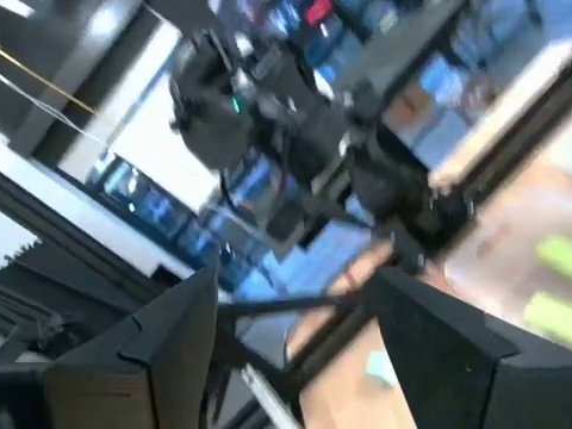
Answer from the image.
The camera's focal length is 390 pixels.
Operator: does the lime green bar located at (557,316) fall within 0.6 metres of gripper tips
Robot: yep
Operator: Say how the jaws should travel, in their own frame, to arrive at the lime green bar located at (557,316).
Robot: right by 0.267 metres, then down by 0.162 metres, then forward by 0.212 metres
